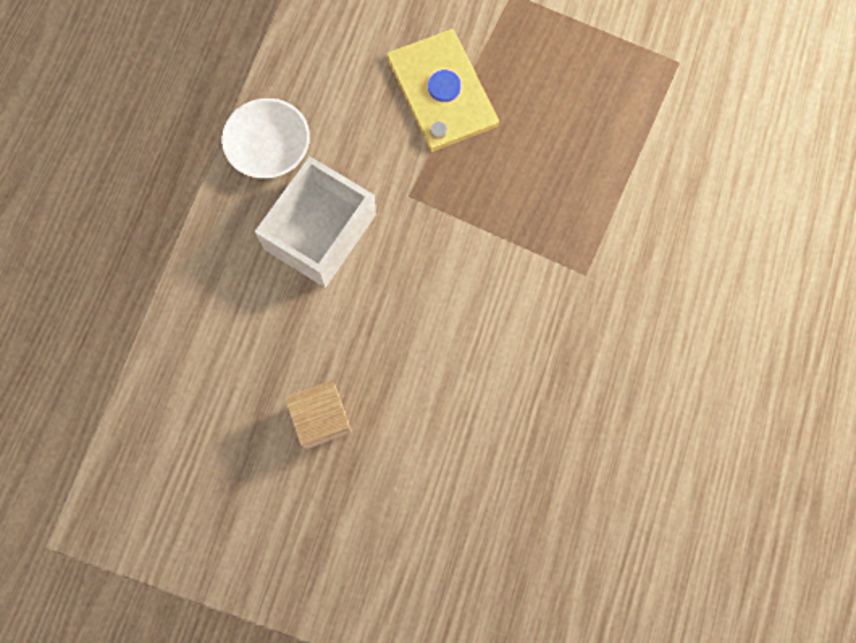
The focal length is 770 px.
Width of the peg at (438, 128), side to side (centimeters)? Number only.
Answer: 1.9
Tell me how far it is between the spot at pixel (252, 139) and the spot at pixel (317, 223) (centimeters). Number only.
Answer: 13.3
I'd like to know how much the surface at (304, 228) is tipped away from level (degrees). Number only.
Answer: 0
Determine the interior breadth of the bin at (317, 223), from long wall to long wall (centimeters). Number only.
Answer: 7.1
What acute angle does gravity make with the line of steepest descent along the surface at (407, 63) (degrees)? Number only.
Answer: 90
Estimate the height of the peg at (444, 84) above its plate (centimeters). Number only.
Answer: 0.8
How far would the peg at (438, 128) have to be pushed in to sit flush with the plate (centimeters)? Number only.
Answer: 1.0
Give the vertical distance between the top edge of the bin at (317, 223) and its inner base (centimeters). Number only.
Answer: 5.1
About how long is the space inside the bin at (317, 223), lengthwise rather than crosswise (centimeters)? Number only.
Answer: 9.1
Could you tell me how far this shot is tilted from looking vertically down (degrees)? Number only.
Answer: 14
